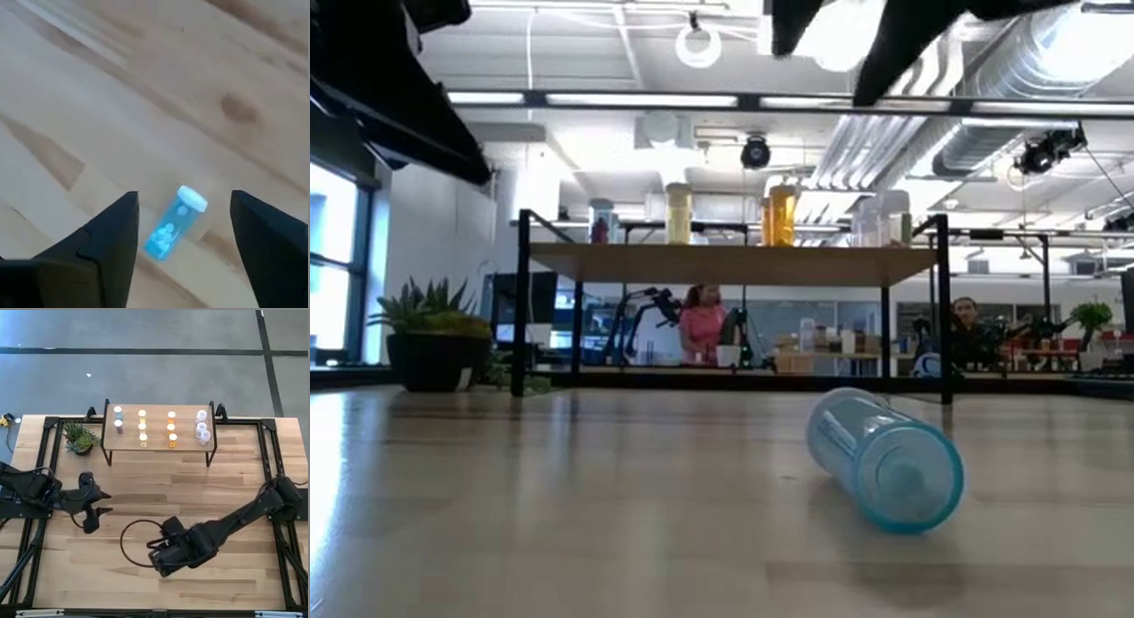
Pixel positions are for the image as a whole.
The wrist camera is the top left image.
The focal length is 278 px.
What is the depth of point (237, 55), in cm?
23.7
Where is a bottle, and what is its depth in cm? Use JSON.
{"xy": [173, 224], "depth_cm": 24.6}
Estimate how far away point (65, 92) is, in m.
0.269
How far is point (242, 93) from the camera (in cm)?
23.6
